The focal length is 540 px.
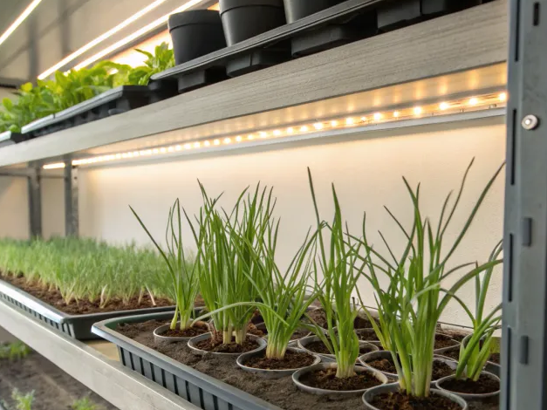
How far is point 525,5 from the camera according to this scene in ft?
1.37

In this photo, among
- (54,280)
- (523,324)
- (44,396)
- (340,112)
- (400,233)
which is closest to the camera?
(523,324)

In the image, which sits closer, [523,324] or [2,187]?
[523,324]

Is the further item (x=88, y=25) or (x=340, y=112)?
(x=88, y=25)

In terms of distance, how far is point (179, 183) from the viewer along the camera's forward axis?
6.43 feet

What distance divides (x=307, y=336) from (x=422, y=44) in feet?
1.83

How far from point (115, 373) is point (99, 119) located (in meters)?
0.54

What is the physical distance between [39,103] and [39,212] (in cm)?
119

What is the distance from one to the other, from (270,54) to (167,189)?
1373 millimetres

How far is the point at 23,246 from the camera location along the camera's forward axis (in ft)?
6.61

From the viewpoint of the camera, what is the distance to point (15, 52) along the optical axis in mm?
2236

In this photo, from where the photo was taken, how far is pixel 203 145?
1639 millimetres

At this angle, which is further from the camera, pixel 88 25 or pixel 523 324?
pixel 88 25

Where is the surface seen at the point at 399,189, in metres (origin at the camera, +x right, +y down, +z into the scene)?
(0.28, -0.03, 1.21)

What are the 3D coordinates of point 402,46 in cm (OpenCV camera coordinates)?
(12, -14, 49)

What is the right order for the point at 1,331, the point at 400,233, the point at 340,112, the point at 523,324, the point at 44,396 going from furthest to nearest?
the point at 1,331 > the point at 44,396 > the point at 400,233 > the point at 340,112 > the point at 523,324

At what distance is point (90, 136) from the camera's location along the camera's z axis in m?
1.11

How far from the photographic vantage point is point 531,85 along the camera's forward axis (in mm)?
418

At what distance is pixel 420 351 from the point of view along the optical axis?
23.6 inches

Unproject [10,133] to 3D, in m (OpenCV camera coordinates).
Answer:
(-0.78, -0.21, 1.60)

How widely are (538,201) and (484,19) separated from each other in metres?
0.15

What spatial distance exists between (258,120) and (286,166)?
0.49 meters

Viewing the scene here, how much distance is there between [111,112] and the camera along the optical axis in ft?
3.65
